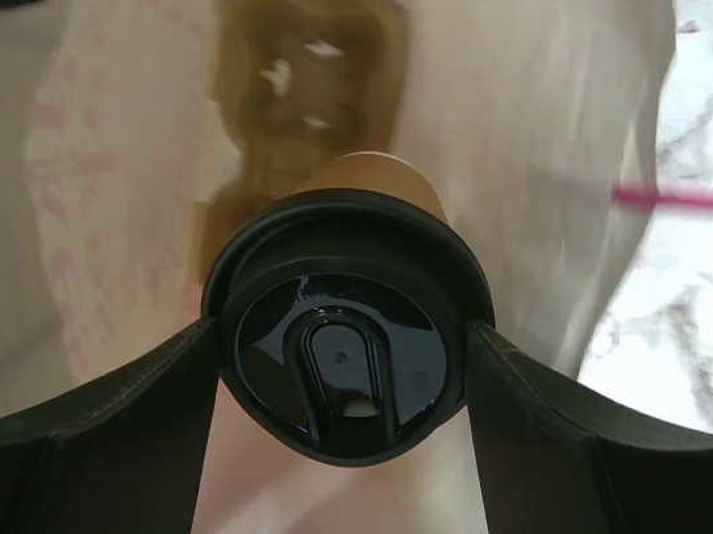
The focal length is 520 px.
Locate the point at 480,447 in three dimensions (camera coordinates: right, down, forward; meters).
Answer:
(0.031, 0.045, 0.128)

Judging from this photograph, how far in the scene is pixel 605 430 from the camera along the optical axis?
0.231 ft

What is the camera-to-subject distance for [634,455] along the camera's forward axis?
55mm

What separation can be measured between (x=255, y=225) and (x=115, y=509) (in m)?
0.08

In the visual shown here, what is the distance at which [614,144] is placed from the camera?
0.28 m

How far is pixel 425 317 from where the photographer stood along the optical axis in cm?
13.6

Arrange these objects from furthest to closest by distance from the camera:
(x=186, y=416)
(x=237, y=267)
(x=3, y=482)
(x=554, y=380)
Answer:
1. (x=237, y=267)
2. (x=186, y=416)
3. (x=554, y=380)
4. (x=3, y=482)

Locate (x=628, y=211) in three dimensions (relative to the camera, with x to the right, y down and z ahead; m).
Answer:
(0.157, -0.032, 0.293)

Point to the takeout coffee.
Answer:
[368,179]

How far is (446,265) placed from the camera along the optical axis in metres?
0.14

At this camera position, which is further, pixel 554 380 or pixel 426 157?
pixel 426 157

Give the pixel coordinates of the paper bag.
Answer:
(533, 142)

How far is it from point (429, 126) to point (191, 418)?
0.21 m

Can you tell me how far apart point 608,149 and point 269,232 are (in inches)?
8.97

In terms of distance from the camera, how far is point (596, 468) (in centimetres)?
6.4

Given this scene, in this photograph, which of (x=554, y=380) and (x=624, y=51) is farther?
(x=624, y=51)

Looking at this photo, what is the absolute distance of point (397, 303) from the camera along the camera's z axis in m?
0.14

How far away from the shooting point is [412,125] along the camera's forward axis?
0.28 meters

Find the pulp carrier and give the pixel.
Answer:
(309, 63)

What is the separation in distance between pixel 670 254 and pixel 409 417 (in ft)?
0.73
